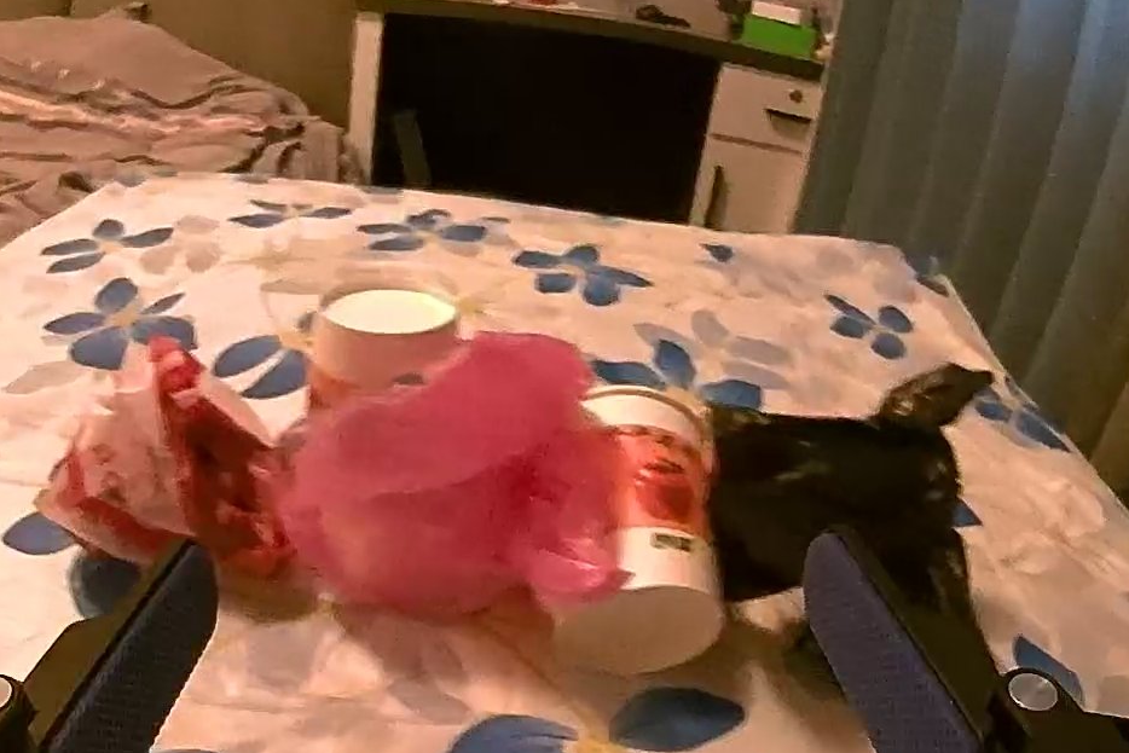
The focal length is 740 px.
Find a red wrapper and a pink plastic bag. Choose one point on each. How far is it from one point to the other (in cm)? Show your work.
Red wrapper: pixel (173, 462), depth ≈ 21.2 cm
Pink plastic bag: pixel (462, 488), depth ≈ 20.8 cm
Gap in the image plane ≈ 9.2 cm
Depth gap = 21.2 − 20.8 = 0.4 cm
Total distance = √(gap in the image plane² + depth gap²) = √(9.2² + 0.4²) = 9.2 cm
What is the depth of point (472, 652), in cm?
22.8
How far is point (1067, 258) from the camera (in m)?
0.560
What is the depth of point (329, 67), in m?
1.569
